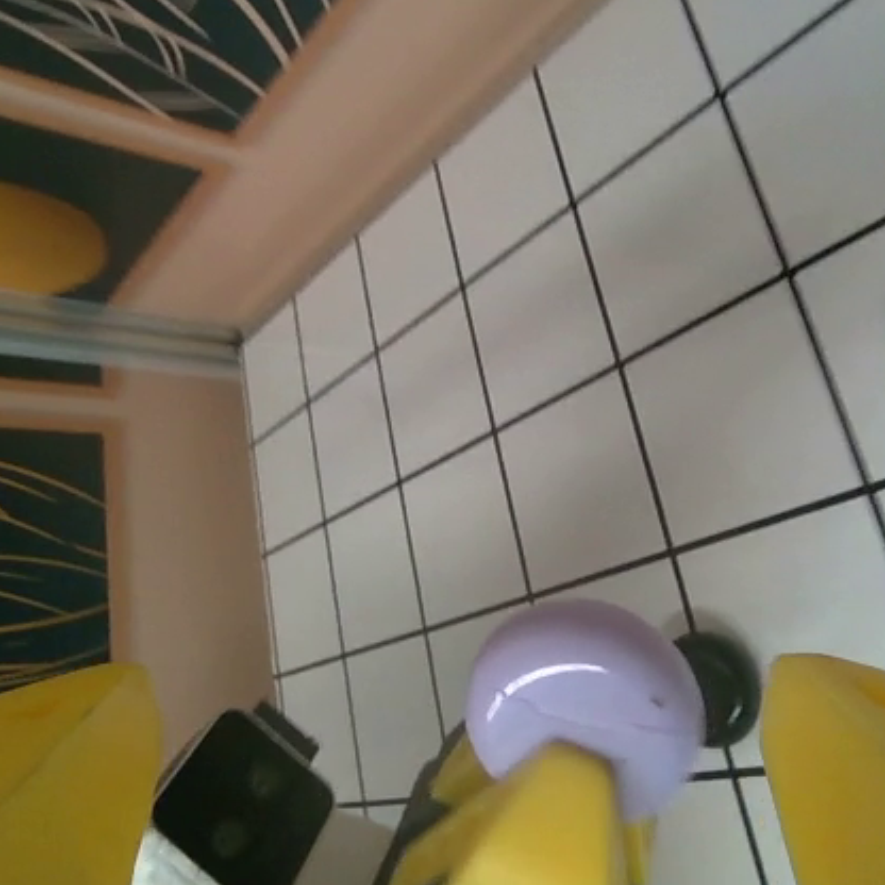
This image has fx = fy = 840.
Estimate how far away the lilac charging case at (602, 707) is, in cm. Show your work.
True size ≈ 4.7 cm
Endpoints: (474, 665), (703, 740)
Size in pixels = √((703 - 474)² + (740 - 665)²) = 241 px
Distance = focal length · true size / size in pixels = 840 · 4.7 / 241 = 16.4 cm
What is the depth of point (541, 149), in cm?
50.0
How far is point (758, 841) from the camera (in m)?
0.359
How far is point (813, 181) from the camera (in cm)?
36.6
